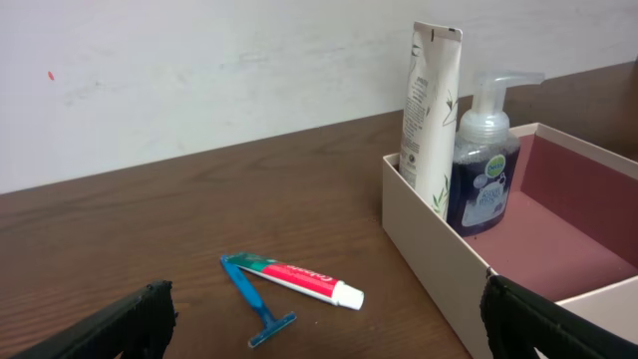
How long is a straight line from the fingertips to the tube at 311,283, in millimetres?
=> ~205mm
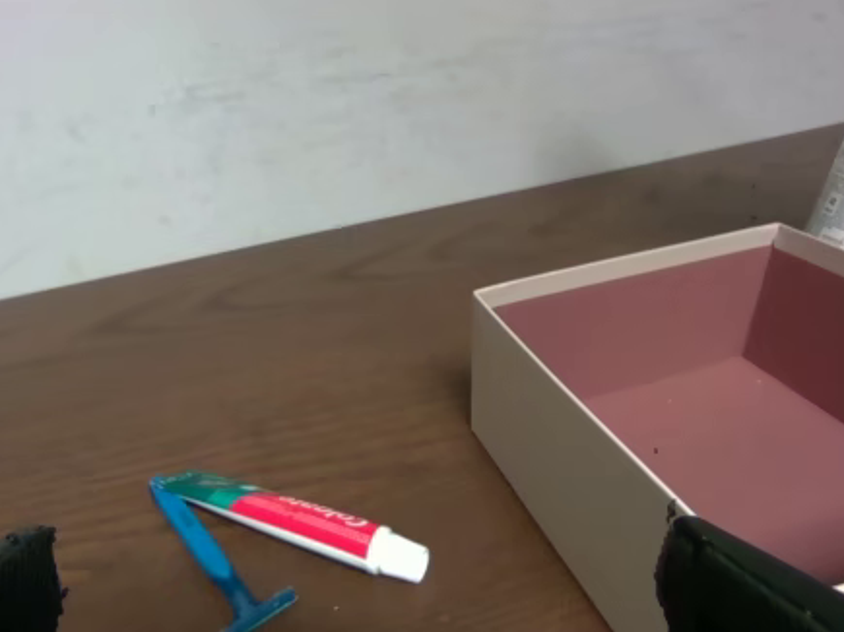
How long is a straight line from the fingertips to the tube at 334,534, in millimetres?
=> ~203mm
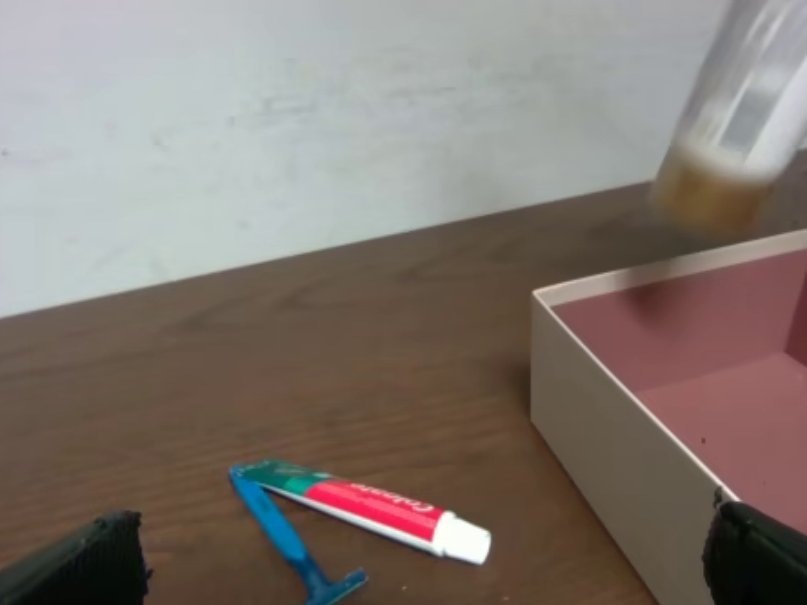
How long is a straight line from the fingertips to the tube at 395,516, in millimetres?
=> ~205mm
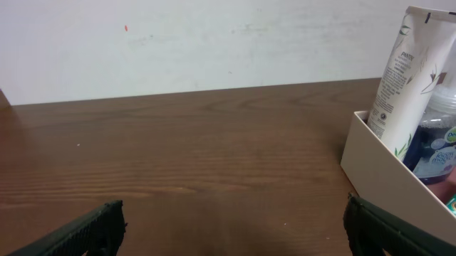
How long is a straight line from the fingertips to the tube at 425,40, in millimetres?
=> ~239mm
